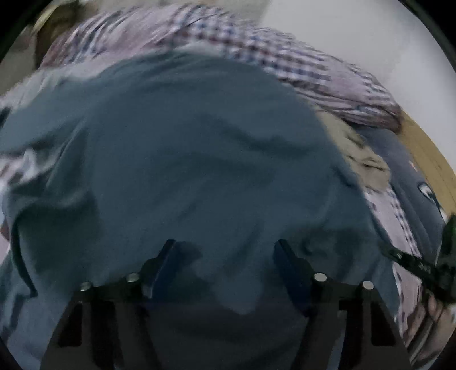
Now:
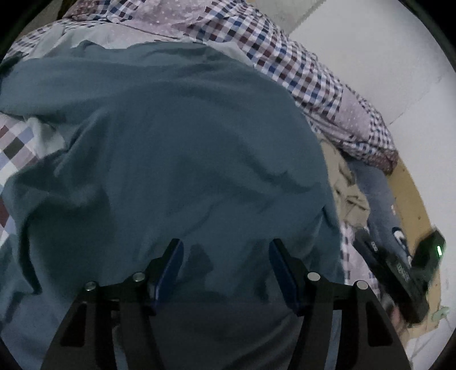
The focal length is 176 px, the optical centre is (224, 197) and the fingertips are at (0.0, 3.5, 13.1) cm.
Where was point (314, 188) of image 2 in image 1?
[314, 147]
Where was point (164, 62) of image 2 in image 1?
[131, 72]
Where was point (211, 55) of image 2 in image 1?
[178, 55]
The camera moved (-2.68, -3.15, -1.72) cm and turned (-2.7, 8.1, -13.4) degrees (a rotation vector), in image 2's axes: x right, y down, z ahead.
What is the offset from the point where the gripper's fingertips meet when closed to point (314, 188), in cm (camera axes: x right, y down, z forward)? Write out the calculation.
Same point in image 1: (314, 147)
Lens distortion: too large to triangulate
Depth by eye ≈ 20.4 cm
Right of the camera ≈ 11.5 cm
Down from the camera ≈ -1.0 cm
Offset = (right, down, depth) - fingertips = (11.5, -1.0, 20.4) - (0.0, 3.5, 13.1) = (11.5, -4.5, 7.3) cm
Between the fingers? no
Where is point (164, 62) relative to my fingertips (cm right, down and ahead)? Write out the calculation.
Same point in image 1: (131, 72)
Lens distortion: too large to triangulate
Depth by eye ≈ 14.3 cm
Right of the camera ≈ -6.6 cm
Down from the camera ≈ -14.8 cm
Offset = (right, down, depth) - fingertips = (-6.6, -14.8, 14.3) - (0.0, 3.5, 13.1) = (-6.6, -18.3, 1.2) cm
Between the fingers? no
